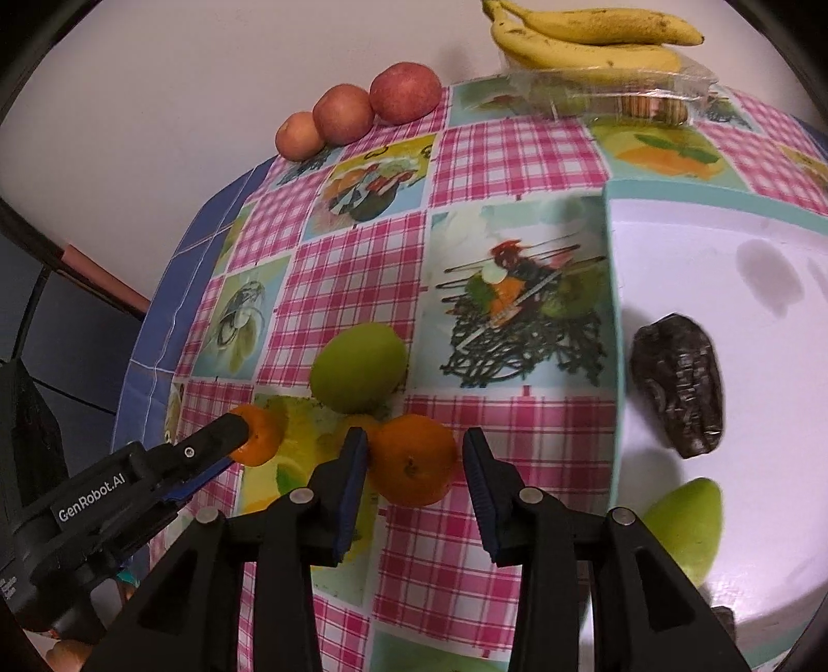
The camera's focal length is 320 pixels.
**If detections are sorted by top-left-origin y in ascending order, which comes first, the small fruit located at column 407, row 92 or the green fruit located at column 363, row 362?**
the small fruit

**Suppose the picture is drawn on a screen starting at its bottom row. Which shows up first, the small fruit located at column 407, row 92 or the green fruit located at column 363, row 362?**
the green fruit

